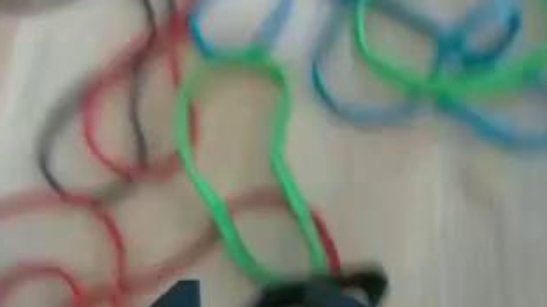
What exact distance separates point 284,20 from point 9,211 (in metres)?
0.101

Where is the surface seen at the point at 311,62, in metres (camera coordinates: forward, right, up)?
(0.176, 0.011, 0.027)

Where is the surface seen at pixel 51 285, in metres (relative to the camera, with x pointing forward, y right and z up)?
(0.151, -0.062, -0.036)

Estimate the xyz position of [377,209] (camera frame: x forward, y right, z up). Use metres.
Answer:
(0.159, 0.028, -0.016)

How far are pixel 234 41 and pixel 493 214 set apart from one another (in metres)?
0.089

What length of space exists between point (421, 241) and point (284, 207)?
3.7 cm

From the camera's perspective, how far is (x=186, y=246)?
15.5 centimetres

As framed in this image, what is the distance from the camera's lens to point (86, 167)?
16.4cm

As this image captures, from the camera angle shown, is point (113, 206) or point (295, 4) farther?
point (295, 4)

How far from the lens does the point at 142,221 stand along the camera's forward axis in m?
0.157

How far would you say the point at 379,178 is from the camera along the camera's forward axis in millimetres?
162

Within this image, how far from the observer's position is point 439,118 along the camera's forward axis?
0.553ft

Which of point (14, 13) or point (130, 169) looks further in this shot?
point (14, 13)

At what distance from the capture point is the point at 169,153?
0.542ft

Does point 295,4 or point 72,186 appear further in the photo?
point 295,4

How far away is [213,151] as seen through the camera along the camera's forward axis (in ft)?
0.543

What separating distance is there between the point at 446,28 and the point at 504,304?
0.267ft

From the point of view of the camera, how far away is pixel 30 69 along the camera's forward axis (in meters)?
0.177

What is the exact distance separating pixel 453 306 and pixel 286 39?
0.090m

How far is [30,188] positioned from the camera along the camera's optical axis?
0.530ft
